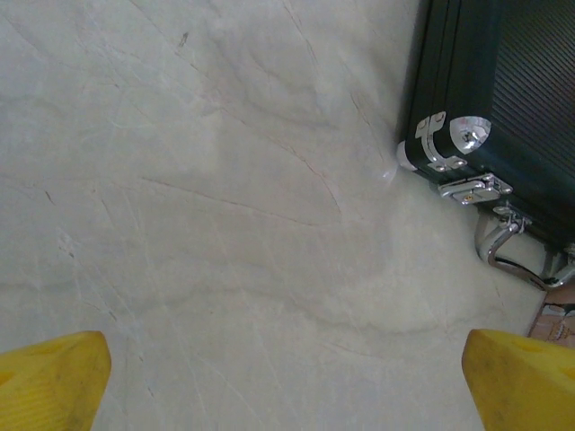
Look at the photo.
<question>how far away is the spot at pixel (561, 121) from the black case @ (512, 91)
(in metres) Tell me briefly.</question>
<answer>Close to 0.051 m.</answer>
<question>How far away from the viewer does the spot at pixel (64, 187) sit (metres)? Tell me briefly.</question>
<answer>About 0.156 m.</answer>
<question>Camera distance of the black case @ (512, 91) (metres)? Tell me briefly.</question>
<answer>0.206 m, roughly.</answer>
